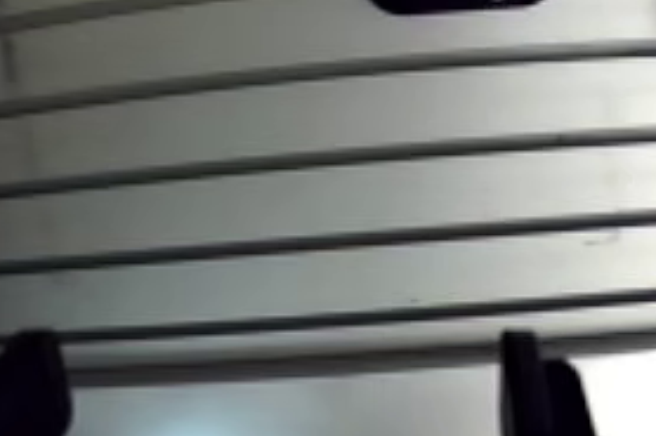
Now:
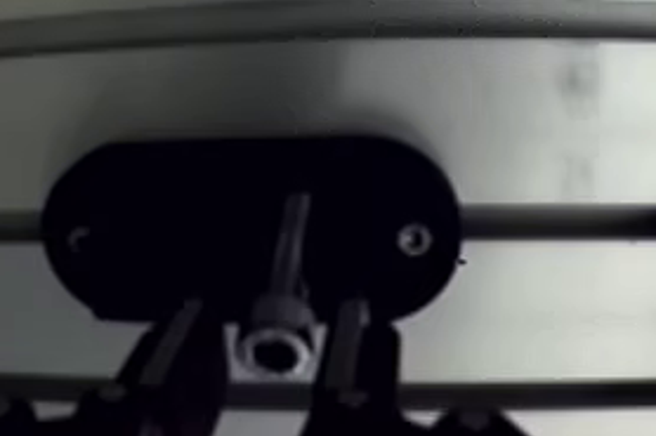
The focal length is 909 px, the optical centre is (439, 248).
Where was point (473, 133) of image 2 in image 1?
out of view
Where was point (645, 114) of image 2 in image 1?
out of view
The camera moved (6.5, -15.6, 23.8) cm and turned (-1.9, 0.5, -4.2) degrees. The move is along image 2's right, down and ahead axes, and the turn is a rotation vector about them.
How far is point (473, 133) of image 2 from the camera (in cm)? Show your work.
Match in image 1: out of view, so can't triangulate
Depth: about 21.1 cm
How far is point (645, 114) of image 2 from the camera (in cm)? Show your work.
Match in image 1: out of view, so can't triangulate
Depth: about 20.9 cm
